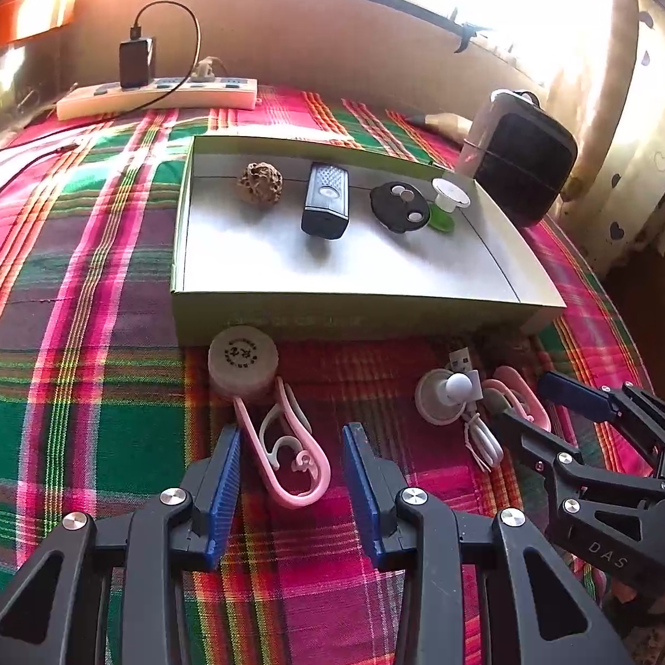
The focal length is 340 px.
Question: Sorting by position in the frame with the highest in the image listed first, which of the brown lumpy ball or the round white cap at <242, 359> comes first?
[A] the brown lumpy ball
[B] the round white cap
Answer: [A] the brown lumpy ball

Question: If you cut the photo vertically between the round white cap at <242, 359> and the round disc, would the round disc be on the right-hand piece?
[A] no
[B] yes
Answer: [B] yes

Question: Which side edge of the image is the brown lumpy ball not nearer to than the round disc, right or left?
[A] left
[B] right
Answer: [B] right

Question: If a photographer sorted just the brown lumpy ball and the round white cap at <242, 359> into near and far layers, would the brown lumpy ball go in the background or the foreground?
[A] the background
[B] the foreground
Answer: [A] the background

Question: Suppose we store range-from-camera for the round white cap at <242, 359> and the round disc. Which gets the minimum of the two ranges, the round disc or the round white cap at <242, 359>?
[A] the round white cap
[B] the round disc
Answer: [A] the round white cap

